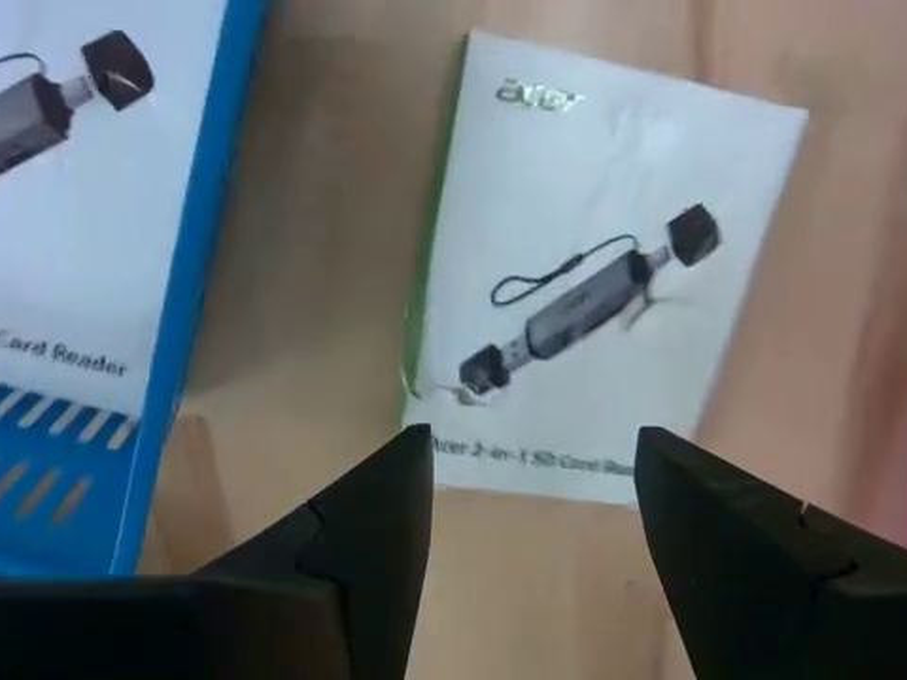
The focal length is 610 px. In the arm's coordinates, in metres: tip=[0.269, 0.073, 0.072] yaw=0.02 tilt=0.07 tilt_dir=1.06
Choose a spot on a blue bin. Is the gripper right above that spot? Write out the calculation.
Blue bin: pixel (12, 471)
Spot straight below the gripper: (511, 350)
Gap right in the image ≈ -0.117 m
Gap up in the image ≈ -0.017 m
Image right, in the arm's axes = (cos(yaw), sin(yaw)) = (cos(0.02), sin(0.02)) = (1.000, 0.020)
Image up, in the arm's axes = (-sin(yaw), cos(yaw)) = (-0.020, 1.000)
Move = gap right × image right + gap up × image up = -0.117 × (1.000, 0.020) + (-0.017) × (-0.020, 1.000) = (-0.117, -0.019) m
New position = tip + move = (0.269, 0.073) + (-0.117, -0.019) = (0.152, 0.054) m
Distance to move = √((-0.117)² + (-0.019)²) = 0.119 m
Lined up (within 0.02 m)? 0.119 ≥ 0.02, so no
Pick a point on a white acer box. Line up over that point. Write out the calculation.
White acer box: pixel (616, 163)
Spot straight below the gripper: (511, 350)
Gap right in the image ≈ 0.027 m
Gap up in the image ≈ 0.049 m
Image right, in the arm's axes = (cos(yaw), sin(yaw)) = (cos(0.02), sin(0.02)) = (1.000, 0.020)
Image up, in the arm's axes = (-sin(yaw), cos(yaw)) = (-0.020, 1.000)
Move = gap right × image right + gap up × image up = 0.027 × (1.000, 0.020) + 0.049 × (-0.020, 1.000) = (0.026, 0.050) m
New position = tip + move = (0.269, 0.073) + (0.026, 0.050) = (0.295, 0.123) m
Distance to move = √(0.026² + 0.050²) = 0.056 m
Lined up to begin with (within 0.02 m)? 0.056 ≥ 0.02, so no
